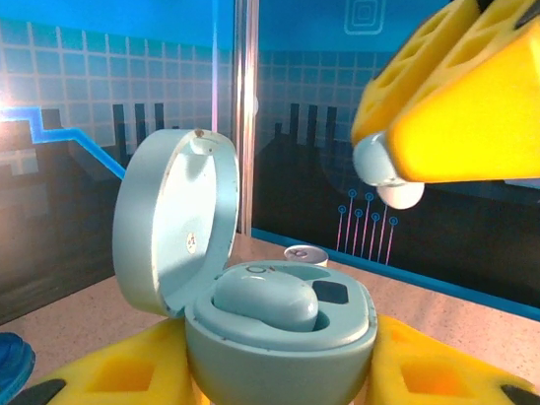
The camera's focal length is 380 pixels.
The camera sees the spot at [20, 99] at a depth of twenty inches.
The z-distance from the camera to the spot at [348, 296] is three inches.
The distance from the camera to the spot at [50, 204] is twenty-two inches.
The vector from the spot at [174, 51] to the spot at [348, 296] has a length of twenty-eight inches.
The camera depth at the spot at [96, 140] is twenty-four inches.
From the viewpoint of this photo, the spot at [226, 398] is three inches away.
